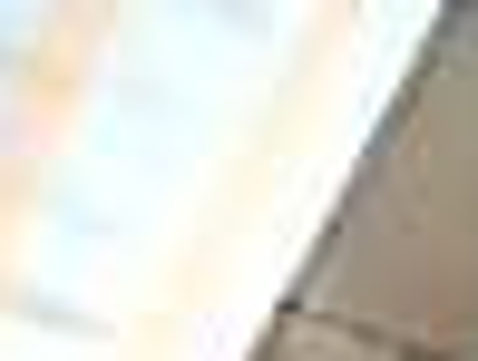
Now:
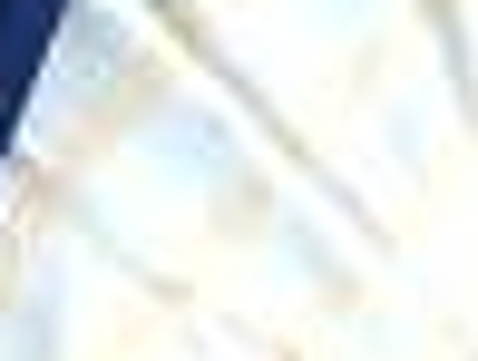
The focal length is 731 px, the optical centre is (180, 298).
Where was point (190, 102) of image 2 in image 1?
out of view
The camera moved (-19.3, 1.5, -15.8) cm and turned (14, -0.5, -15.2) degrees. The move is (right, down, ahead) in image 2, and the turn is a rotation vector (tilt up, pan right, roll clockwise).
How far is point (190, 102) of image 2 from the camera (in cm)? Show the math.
Same point in image 1: out of view, so can't triangulate
Depth by eye ≈ 26.1 cm
